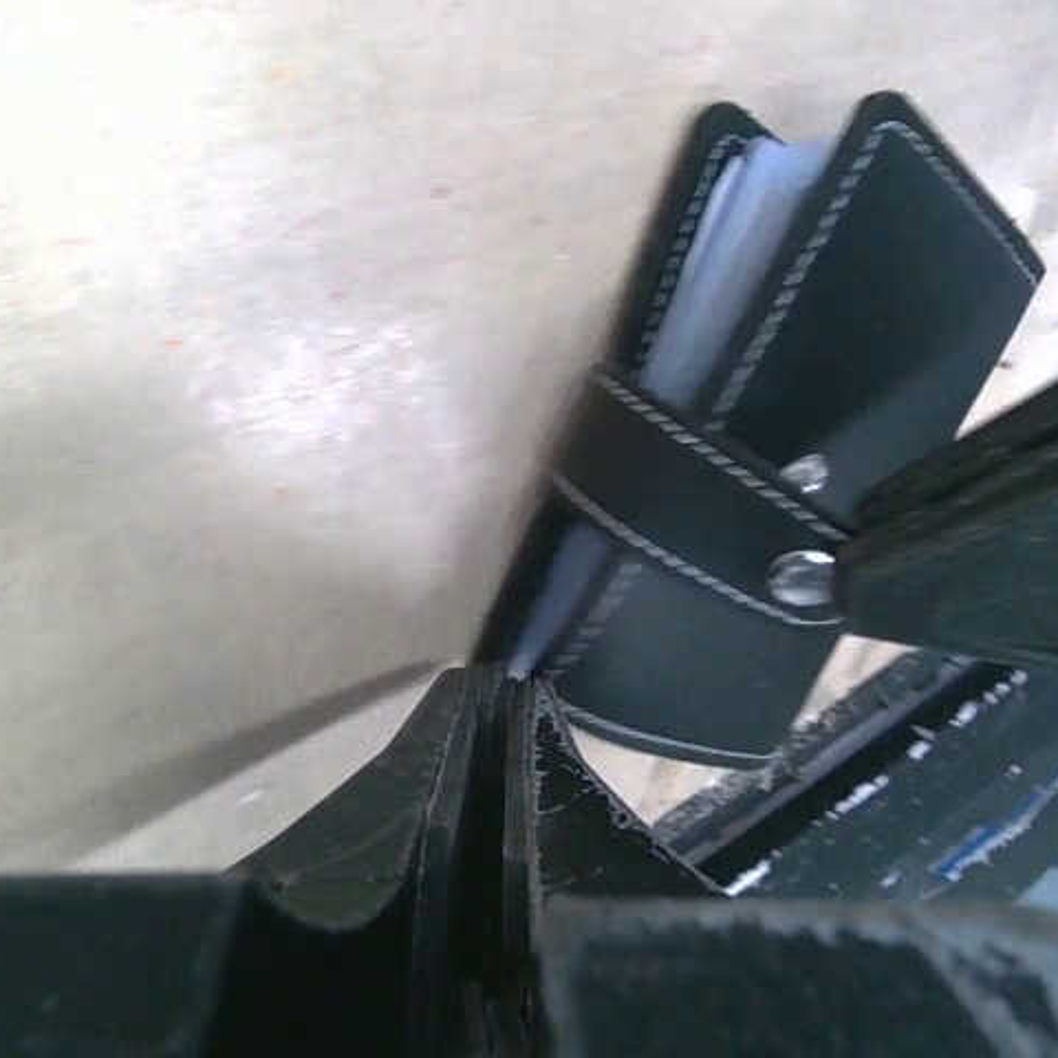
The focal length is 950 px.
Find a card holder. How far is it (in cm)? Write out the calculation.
Pixel: (752, 417)
Opposite edges: (600, 733), (912, 108)
Span in pixels = √((912 - 600)² + (733 - 108)²) = 699 px
Real span ≈ 10.7 cm
Depth = focal length × real span / span in pixels = 950 × 10.7 / 699 = 14.5 cm
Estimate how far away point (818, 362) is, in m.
0.143
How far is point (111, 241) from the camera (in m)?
0.107
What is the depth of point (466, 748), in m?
0.108
